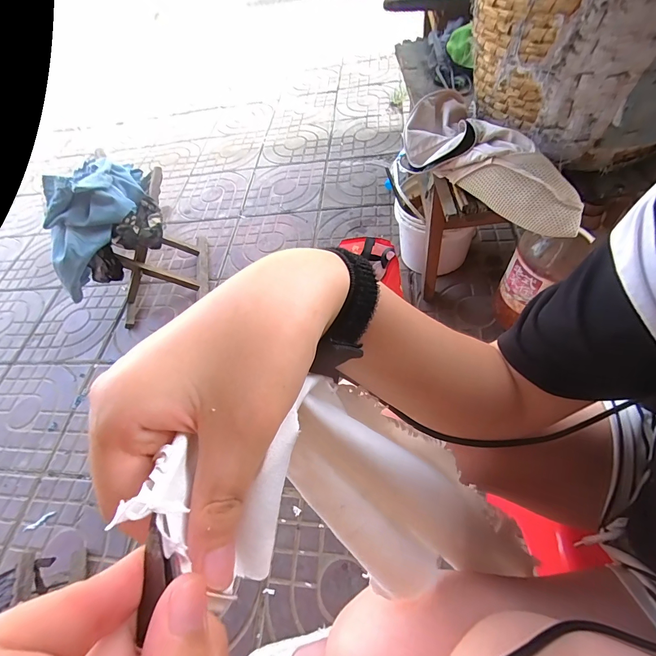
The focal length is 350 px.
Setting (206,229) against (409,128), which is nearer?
(409,128)

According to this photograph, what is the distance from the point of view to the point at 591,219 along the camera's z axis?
1.928 feet

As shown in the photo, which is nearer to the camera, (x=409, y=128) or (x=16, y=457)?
(x=409, y=128)

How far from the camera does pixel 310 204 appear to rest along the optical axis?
136.8cm

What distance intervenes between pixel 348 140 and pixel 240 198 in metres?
0.696

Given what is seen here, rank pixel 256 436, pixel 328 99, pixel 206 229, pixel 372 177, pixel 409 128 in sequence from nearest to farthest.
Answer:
pixel 256 436, pixel 409 128, pixel 206 229, pixel 372 177, pixel 328 99

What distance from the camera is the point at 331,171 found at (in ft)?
5.045

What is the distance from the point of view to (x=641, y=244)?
20.8 cm

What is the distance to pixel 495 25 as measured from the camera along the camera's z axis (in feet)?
1.545

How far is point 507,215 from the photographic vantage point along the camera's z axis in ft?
1.658

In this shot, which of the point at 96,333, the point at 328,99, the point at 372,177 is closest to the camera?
the point at 96,333

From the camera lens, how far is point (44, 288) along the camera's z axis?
1220 millimetres

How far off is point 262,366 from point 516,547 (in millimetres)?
383

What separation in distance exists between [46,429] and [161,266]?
607mm

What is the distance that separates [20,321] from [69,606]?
141.5 centimetres

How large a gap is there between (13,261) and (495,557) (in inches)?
67.99

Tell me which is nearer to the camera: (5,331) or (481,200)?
(481,200)

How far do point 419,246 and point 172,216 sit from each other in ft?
3.332

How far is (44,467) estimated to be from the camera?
0.874 meters

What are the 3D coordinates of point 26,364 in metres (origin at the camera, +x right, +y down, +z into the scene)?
(-0.906, 0.111, 1.047)

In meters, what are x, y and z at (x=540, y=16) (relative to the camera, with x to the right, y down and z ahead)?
(0.248, -0.363, 0.405)

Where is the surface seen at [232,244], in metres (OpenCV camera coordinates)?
(-0.348, -0.303, 1.264)

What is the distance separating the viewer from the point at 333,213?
1318mm
